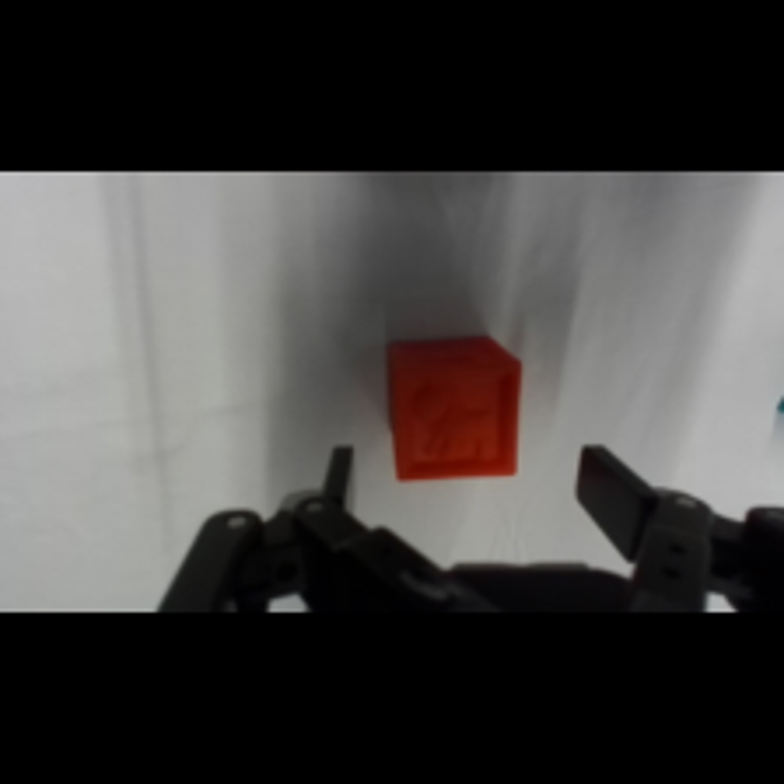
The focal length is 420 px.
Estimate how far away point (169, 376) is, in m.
0.227
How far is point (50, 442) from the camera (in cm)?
23.8
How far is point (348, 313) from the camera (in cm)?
21.8
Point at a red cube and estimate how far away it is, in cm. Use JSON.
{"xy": [456, 404], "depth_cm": 17.7}
